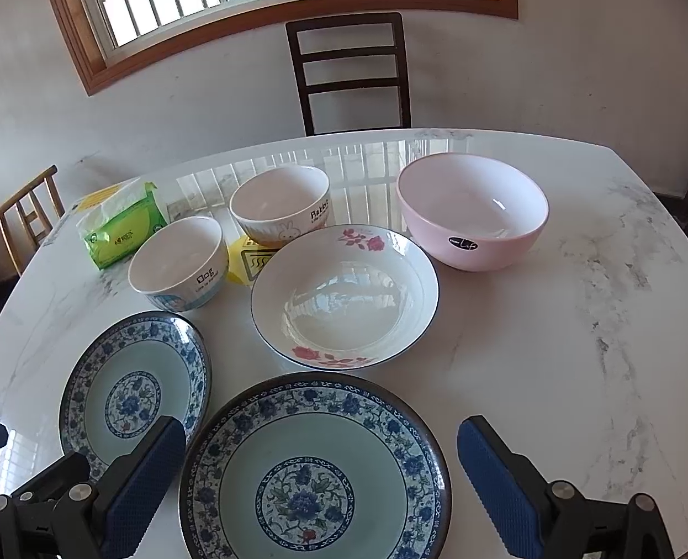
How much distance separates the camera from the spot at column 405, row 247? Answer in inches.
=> 13.2
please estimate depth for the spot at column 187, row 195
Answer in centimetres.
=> 52.9
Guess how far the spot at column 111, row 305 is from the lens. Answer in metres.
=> 0.372
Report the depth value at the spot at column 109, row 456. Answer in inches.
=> 9.1
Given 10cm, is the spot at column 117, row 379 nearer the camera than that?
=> Nope
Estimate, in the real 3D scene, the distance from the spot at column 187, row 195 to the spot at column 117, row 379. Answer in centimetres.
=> 34.8
